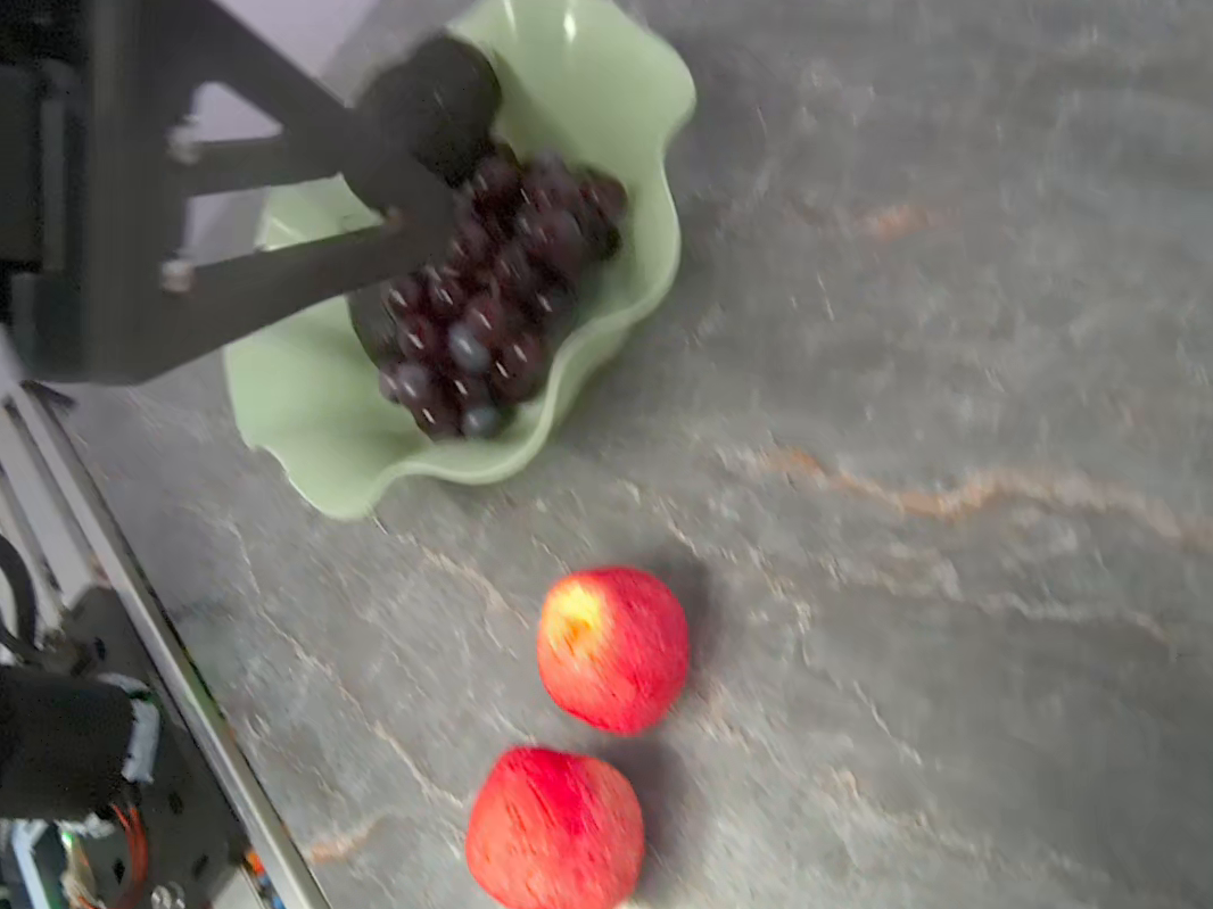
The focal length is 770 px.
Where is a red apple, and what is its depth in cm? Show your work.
Location: (555, 824)
Endpoints: (471, 818), (641, 853)
Size in the image = sqrt((641 - 471)^2 + (853 - 818)^2) = 174 px
True size: about 5.3 cm
Distance from the camera = focal length * true size / size in the image = 770 * 5.3 / 174 = 23.5 cm
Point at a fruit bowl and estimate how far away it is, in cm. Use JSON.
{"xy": [601, 89], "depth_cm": 33.0}
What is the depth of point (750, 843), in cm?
25.2
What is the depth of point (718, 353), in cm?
31.5
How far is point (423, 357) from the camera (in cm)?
30.8
